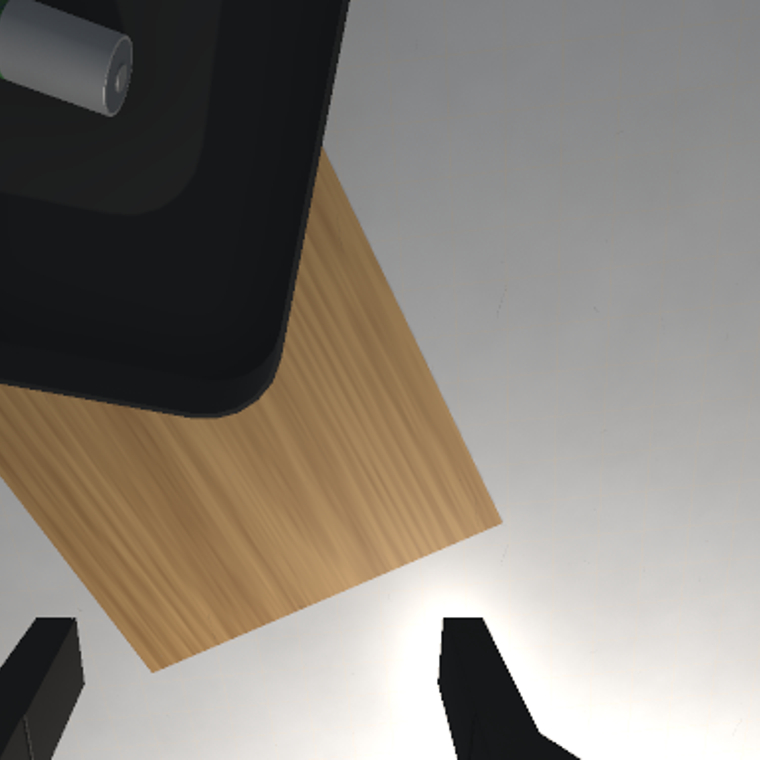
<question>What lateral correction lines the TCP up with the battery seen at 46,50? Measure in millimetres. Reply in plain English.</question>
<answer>Seen from the wrist camera, the battery seen at 46,50 is offset from the fingertips by 93 millimeters left.</answer>
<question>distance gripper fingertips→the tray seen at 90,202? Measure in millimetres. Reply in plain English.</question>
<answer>Right now, the tray seen at 90,202 is 236 millimeters from the gripper tips.</answer>
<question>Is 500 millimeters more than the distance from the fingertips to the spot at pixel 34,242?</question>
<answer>yes</answer>
